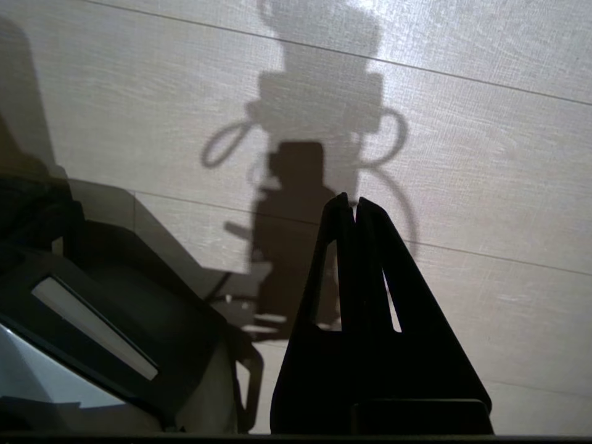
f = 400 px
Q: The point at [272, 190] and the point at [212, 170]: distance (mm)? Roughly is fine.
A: The estimated distance from the point at [212, 170] to the point at [272, 190] is 73 millimetres.
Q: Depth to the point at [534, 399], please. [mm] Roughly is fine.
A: From where the picture was taken, the point at [534, 399] is about 571 millimetres away.
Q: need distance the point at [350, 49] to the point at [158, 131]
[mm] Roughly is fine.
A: The distance separating the point at [350, 49] and the point at [158, 131] is roughly 230 millimetres.
